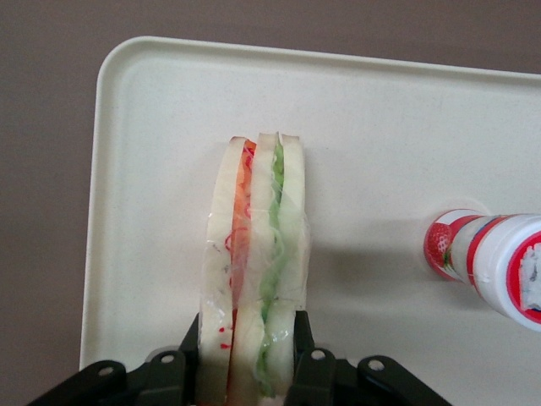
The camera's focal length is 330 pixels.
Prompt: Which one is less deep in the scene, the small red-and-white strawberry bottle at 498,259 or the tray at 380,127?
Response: The small red-and-white strawberry bottle.

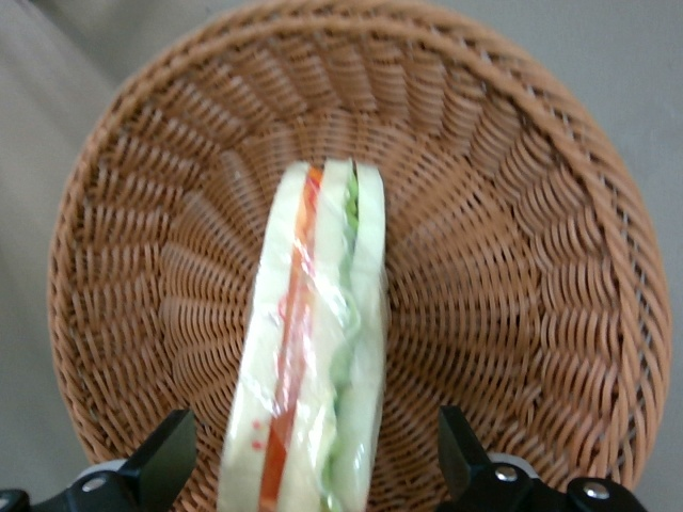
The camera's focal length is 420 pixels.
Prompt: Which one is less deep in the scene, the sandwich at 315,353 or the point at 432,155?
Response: The sandwich at 315,353.

